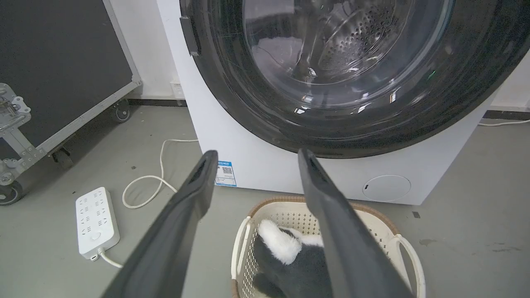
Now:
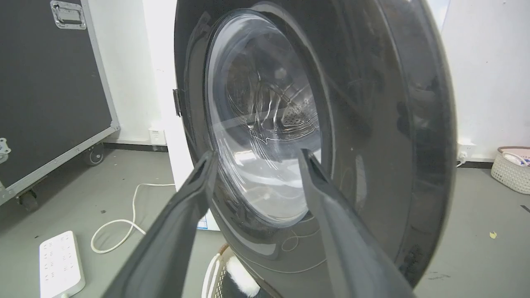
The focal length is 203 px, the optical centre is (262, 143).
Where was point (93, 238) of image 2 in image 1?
[124, 194]
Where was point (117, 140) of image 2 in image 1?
[141, 95]
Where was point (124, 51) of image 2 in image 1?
out of view
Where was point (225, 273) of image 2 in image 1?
[256, 236]
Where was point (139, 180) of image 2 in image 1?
[166, 136]
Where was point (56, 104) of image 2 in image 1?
[71, 57]
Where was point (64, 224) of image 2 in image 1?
[98, 180]
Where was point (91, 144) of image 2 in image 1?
[114, 100]
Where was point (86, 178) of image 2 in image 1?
[116, 135]
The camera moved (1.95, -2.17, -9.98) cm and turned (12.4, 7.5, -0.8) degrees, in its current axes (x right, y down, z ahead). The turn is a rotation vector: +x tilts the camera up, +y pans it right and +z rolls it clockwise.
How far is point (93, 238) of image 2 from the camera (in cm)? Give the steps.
Same point in image 1: (124, 194)
Lens distortion: too large to triangulate
Depth ≈ 66.7 cm
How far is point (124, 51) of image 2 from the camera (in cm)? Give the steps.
Same point in image 1: out of view, so can't triangulate
Depth ≈ 97.4 cm
